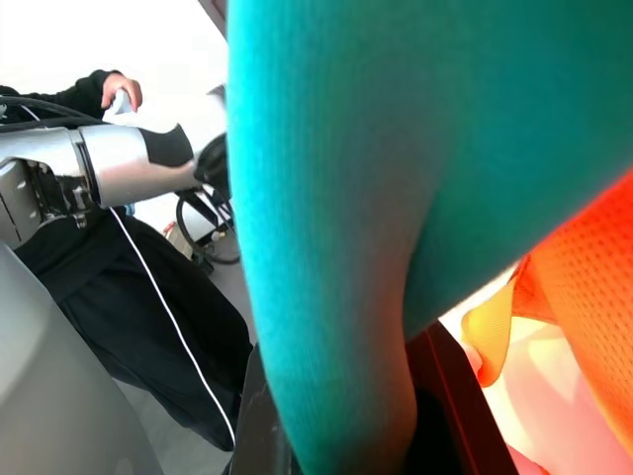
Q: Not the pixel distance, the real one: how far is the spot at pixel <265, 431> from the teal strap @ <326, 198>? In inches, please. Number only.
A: 1.5
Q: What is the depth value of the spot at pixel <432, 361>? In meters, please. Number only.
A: 0.066
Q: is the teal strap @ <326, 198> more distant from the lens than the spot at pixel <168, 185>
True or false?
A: false
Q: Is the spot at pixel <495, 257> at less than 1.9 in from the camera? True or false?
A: false
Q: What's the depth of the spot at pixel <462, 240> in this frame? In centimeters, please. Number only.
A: 6.0
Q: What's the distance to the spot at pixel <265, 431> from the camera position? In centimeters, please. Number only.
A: 6.0
